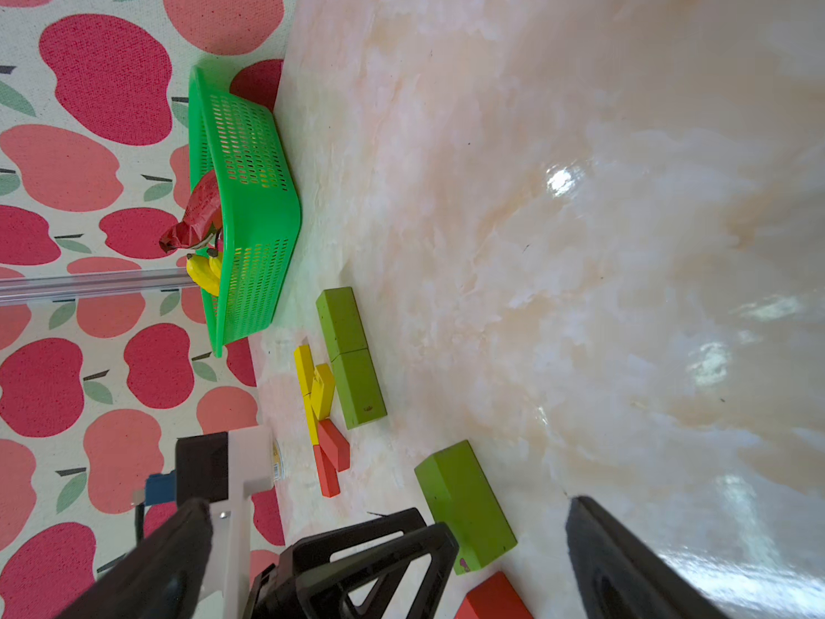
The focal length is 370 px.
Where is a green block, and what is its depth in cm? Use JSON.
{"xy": [454, 483], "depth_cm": 22.7}
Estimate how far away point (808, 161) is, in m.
0.108
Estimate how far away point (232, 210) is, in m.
0.415
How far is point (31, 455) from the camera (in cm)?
71.1
